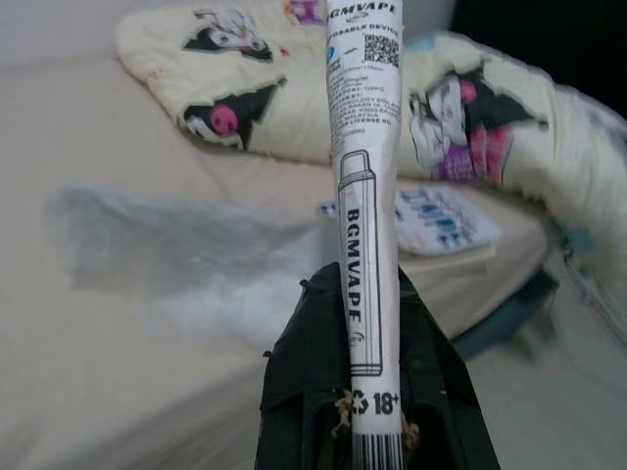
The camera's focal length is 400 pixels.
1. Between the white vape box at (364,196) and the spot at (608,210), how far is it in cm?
59.3
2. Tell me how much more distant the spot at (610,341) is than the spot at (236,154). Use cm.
27.9
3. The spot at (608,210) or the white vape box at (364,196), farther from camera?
spot at (608,210)
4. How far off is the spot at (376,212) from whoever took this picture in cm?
7.3
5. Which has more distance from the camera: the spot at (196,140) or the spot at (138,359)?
spot at (196,140)
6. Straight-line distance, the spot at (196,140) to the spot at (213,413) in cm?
44.5
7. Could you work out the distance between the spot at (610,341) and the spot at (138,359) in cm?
102.0
